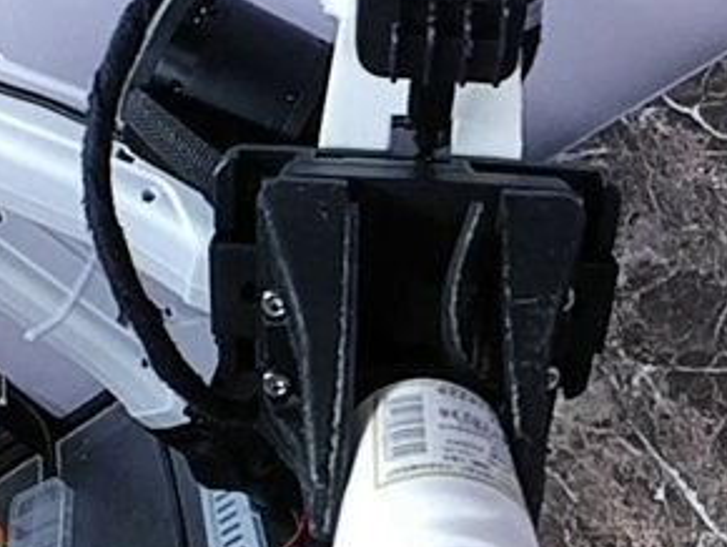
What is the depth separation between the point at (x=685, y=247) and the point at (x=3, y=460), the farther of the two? 23.4 cm
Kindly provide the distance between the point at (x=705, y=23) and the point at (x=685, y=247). 25.8 cm
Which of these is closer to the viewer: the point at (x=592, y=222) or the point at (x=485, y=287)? the point at (x=485, y=287)
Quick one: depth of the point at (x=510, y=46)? 17.4 cm
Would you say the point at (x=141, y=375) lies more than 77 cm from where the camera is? nope
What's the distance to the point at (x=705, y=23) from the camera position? 70.6 cm
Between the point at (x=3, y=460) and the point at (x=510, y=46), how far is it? 78.3 cm
